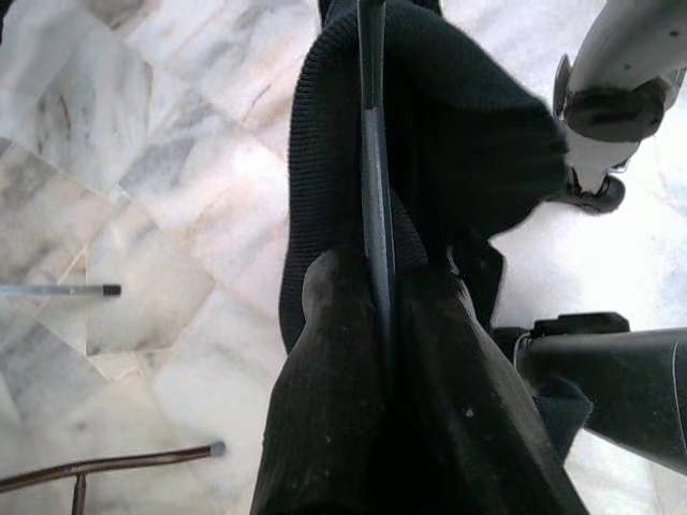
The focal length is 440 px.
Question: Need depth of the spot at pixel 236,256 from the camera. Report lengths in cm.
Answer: approx. 87.6 centimeters

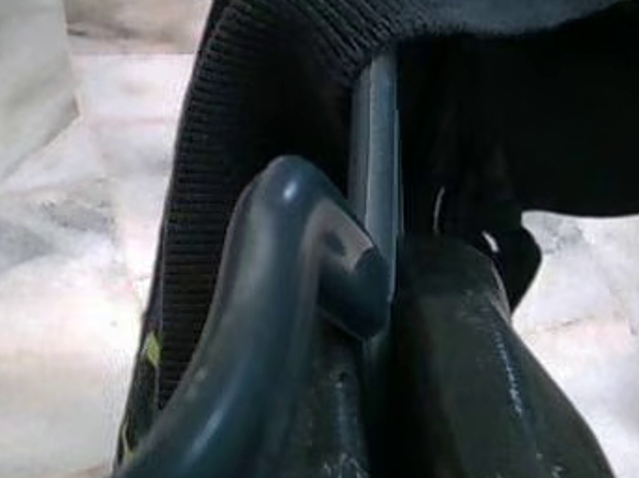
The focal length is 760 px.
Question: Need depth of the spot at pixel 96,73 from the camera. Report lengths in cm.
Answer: approx. 107.6 centimeters

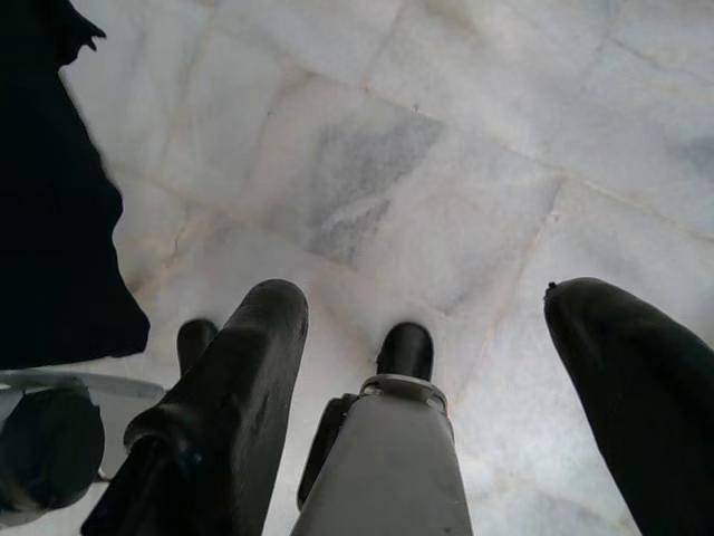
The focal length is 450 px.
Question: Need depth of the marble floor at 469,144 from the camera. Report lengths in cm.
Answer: approx. 62.9 centimeters

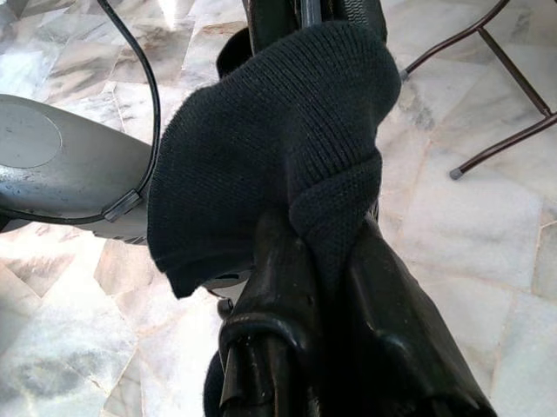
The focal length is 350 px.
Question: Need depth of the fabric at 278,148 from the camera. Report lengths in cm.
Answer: approx. 8.0 centimeters

